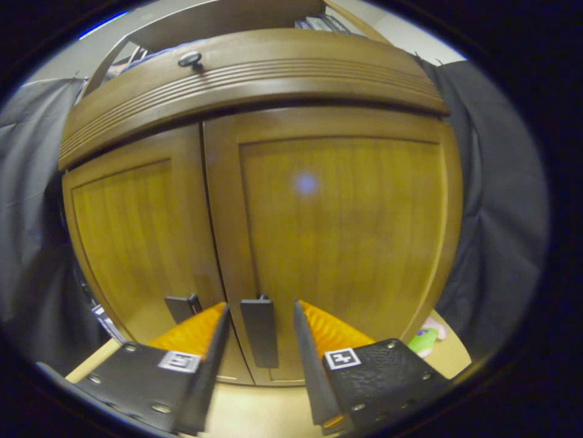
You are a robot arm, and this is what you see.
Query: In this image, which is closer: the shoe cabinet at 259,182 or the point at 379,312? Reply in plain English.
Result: When the shoe cabinet at 259,182 and the point at 379,312 are compared by distance to the camera, the closer is the shoe cabinet at 259,182.
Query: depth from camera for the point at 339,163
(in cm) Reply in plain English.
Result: Along the camera's viewing axis, the point at 339,163 is 15.9 cm out.
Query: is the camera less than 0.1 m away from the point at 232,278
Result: no
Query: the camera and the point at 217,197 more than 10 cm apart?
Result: yes
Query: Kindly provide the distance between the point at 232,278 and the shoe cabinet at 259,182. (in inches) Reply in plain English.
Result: The point at 232,278 and the shoe cabinet at 259,182 are 4.3 in apart.
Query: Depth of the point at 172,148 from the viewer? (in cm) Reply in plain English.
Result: The estimated depth of the point at 172,148 from the camera is 14.5 cm.
